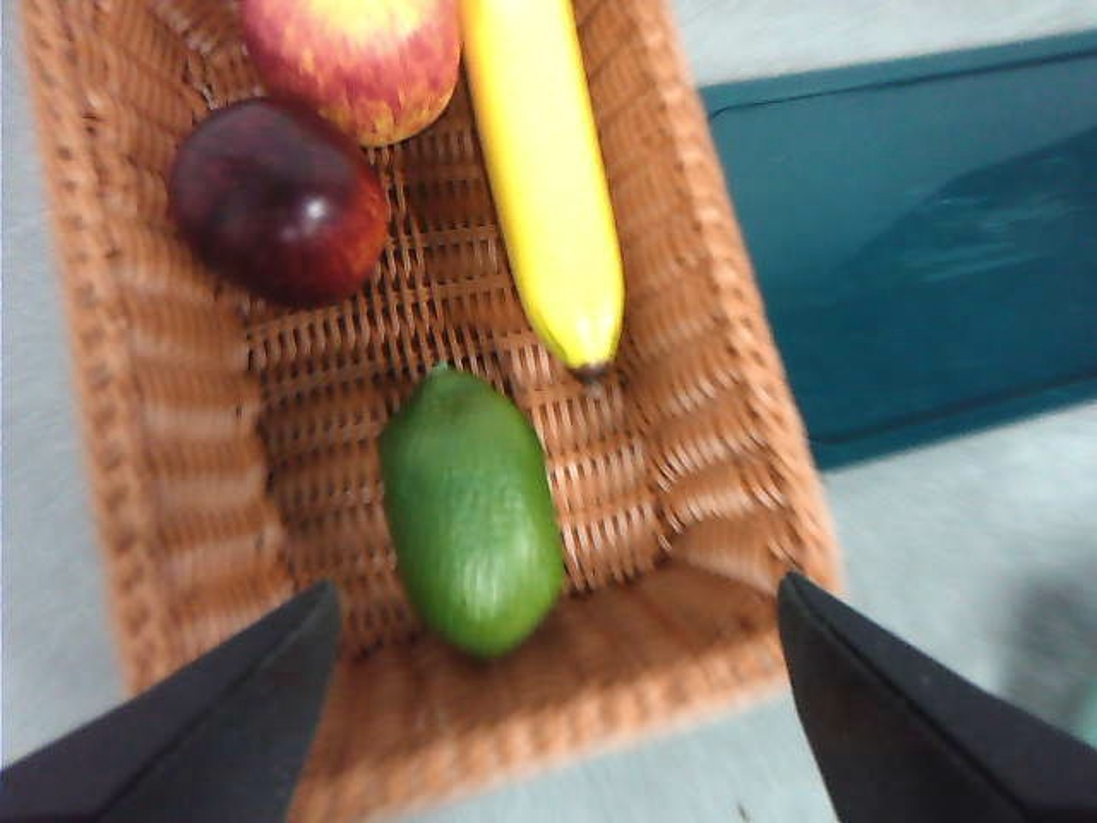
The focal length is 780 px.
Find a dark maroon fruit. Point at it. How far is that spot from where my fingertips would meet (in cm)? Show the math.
Where the fingertips would meet: pixel (567, 599), depth ≈ 12.3 cm
Dark maroon fruit: pixel (280, 204), depth ≈ 22.0 cm
Forward = object depth − fingertip depth = 22.0 − 12.3 = 9.7 cm
Right of the fingertips ≈ -8.0 cm
Down from the fingertips ≈ -8.8 cm
Total distance = √(forward² + right² + down²) = √(9.7² + (-8.0)² + (-8.8)²) = 15.3 cm
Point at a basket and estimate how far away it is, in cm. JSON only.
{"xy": [233, 410], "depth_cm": 25.3}
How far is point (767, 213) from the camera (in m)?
0.317
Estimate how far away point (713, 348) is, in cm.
24.8
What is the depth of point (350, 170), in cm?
23.0
